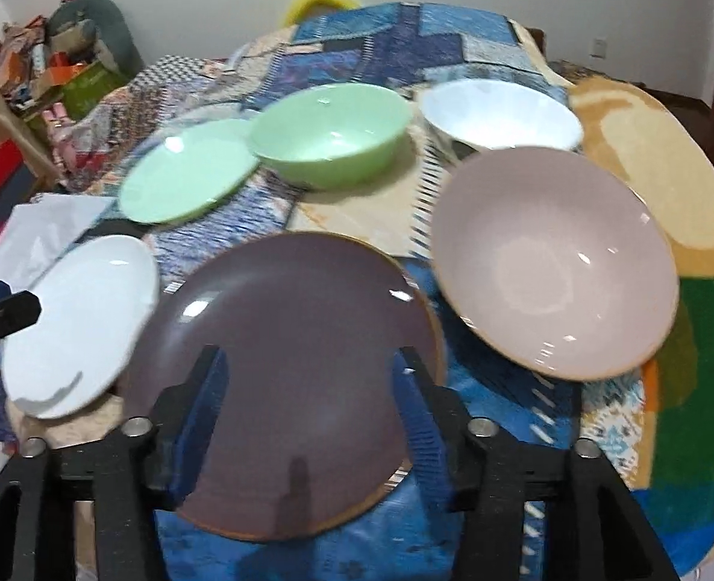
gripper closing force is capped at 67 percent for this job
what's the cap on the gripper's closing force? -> it's capped at 67 percent.
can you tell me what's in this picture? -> a two-fingered gripper is over a table with a colorful patterned cloth, with several plates and bowls set out on it and some clutter in the background.
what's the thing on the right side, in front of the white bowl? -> it's a shiny pink bowl.
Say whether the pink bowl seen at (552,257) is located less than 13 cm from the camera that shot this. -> no
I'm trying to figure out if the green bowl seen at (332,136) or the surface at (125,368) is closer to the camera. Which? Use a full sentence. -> Of the surface at (125,368) and the green bowl seen at (332,136), the one nearer the lens is the surface at (125,368).
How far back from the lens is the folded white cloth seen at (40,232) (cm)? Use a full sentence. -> From the lens, the folded white cloth seen at (40,232) is about 59.4 cm away.
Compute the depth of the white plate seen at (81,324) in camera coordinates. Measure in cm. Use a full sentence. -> Judging by eye, the white plate seen at (81,324) is 27.2 cm from the camera.
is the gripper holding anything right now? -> no, nothing between the fingers
